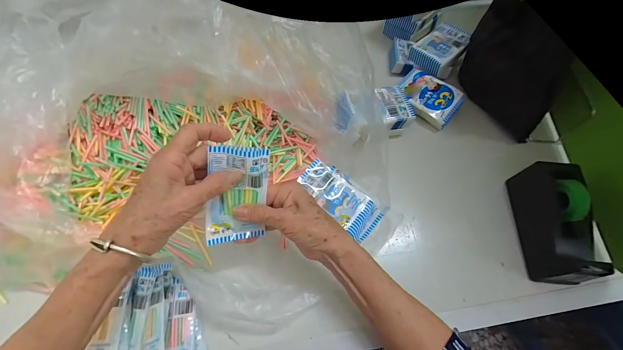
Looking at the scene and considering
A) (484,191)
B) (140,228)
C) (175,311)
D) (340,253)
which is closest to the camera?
(140,228)

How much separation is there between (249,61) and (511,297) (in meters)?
0.474

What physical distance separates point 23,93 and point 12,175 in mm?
103

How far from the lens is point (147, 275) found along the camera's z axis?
33.7 cm

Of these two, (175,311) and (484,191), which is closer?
(175,311)

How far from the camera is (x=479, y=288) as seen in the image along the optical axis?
37.3 cm

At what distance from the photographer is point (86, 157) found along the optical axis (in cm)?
40.0

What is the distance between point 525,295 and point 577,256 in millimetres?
84

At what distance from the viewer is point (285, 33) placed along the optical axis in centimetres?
43.2

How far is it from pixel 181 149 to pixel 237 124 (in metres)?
0.189

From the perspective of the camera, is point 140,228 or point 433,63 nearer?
point 140,228

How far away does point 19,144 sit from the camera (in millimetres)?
344

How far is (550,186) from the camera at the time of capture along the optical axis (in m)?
0.373

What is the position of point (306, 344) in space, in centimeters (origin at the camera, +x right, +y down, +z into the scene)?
(-0.6, 20.5, 34.0)

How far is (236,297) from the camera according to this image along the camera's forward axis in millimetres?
339

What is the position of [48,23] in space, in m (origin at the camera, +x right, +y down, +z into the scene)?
(-0.351, -0.202, 0.374)

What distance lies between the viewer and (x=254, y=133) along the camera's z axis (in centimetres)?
43.8

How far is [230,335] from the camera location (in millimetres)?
341

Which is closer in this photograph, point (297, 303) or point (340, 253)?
point (340, 253)

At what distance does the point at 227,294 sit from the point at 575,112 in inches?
22.55

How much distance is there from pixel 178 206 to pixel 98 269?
71 mm

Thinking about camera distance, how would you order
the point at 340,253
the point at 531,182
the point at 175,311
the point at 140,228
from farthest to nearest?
the point at 531,182
the point at 175,311
the point at 340,253
the point at 140,228

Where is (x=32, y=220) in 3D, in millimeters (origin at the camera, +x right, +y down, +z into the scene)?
(-305, 50, 307)
